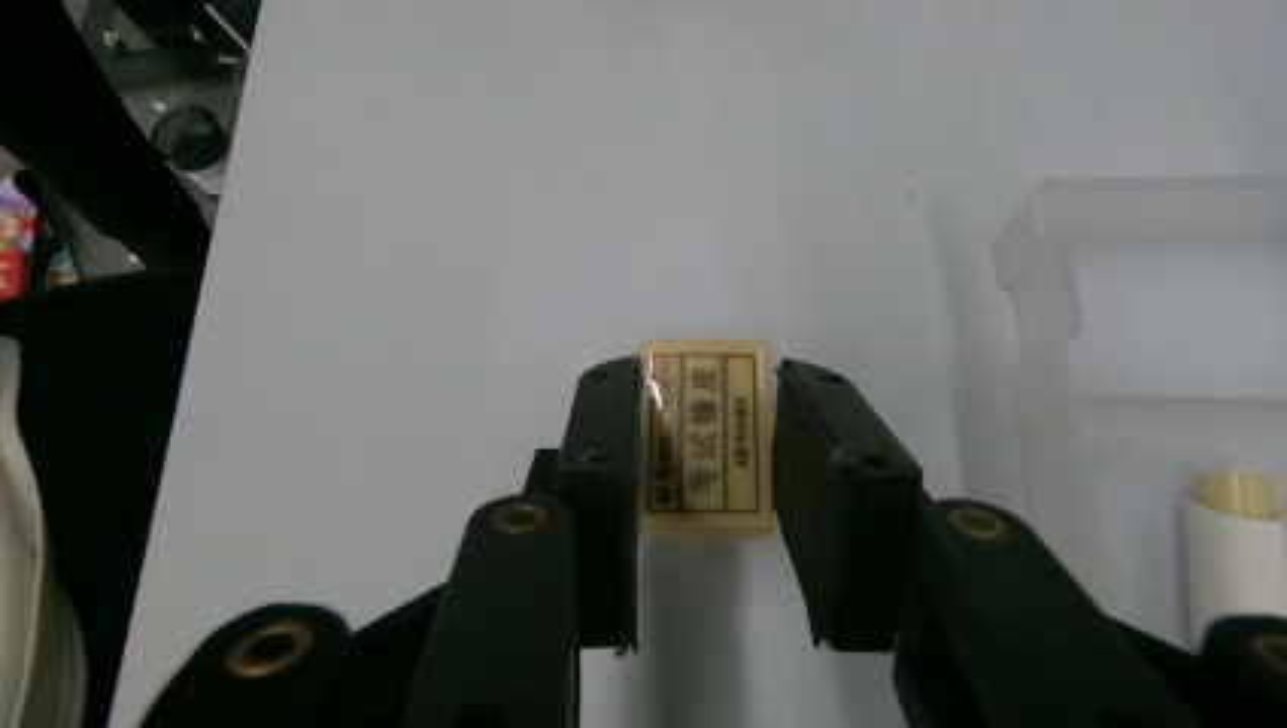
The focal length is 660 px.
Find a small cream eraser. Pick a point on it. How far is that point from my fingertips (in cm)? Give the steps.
Where the fingertips would meet: pixel (694, 402), depth ~ 11.2 cm
Small cream eraser: pixel (702, 401), depth ~ 9.9 cm
Forward = object depth - fingertip depth = 9.9 - 11.2 = -1.3 cm
Right of the fingertips ~ 0.0 cm
Down from the fingertips ~ -0.1 cm
Straight-line distance = sqrt(forward**2 + right**2 + down**2) = sqrt((-1.3)**2 + 0.0**2 + (-0.1)**2) = 1.3 cm
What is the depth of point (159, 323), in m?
0.305
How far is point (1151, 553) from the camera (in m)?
0.117
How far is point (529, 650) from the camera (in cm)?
5.1
